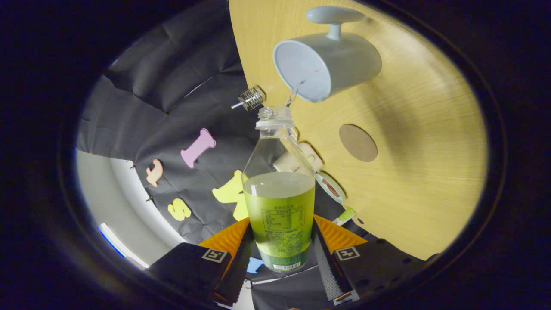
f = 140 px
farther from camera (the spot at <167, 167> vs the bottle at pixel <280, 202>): The spot at <167, 167>.
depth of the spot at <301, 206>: 10.0 cm.
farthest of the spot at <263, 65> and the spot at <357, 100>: The spot at <263, 65>.
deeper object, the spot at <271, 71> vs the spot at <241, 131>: The spot at <241, 131>.
